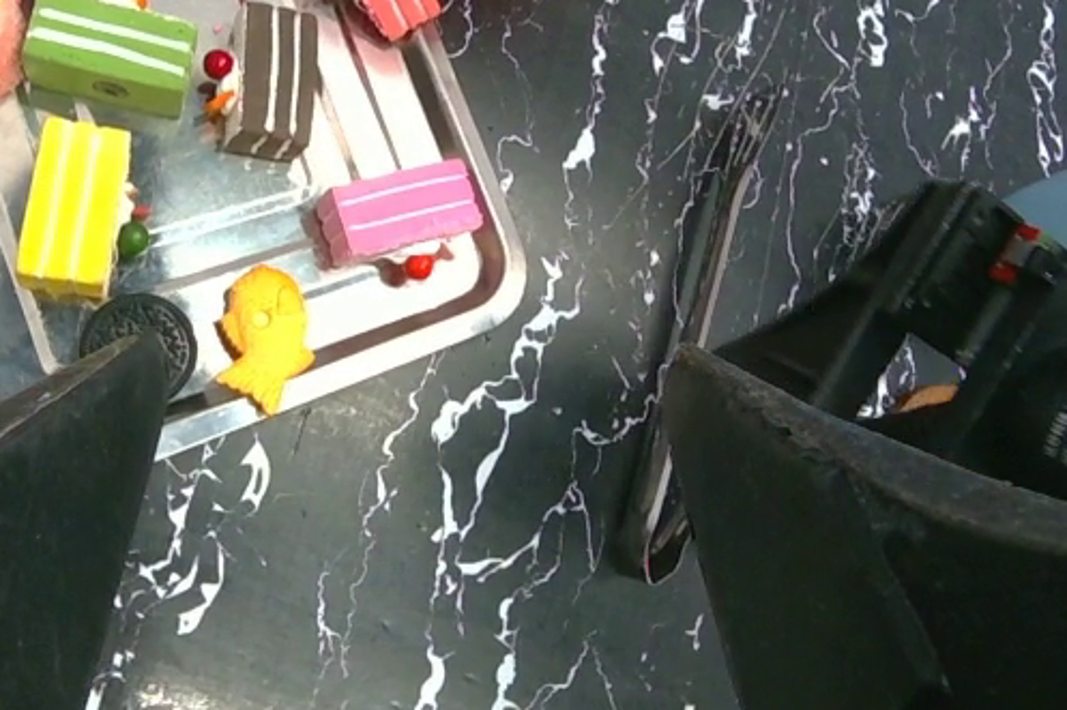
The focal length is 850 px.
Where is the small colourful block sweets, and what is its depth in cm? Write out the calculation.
Pixel: (108, 50)
Opposite edges: (29, 31), (191, 74)
Size in pixels = √((191 - 29)² + (74 - 31)²) = 168 px
Physical size ≈ 6.4 cm
Depth = focal length · physical size / size in pixels = 850 · 6.4 / 168 = 32.4 cm
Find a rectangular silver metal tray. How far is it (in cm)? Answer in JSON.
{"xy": [479, 247], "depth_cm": 40.9}
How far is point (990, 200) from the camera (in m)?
0.262
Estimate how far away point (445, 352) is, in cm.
39.1
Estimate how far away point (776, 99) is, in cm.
50.1
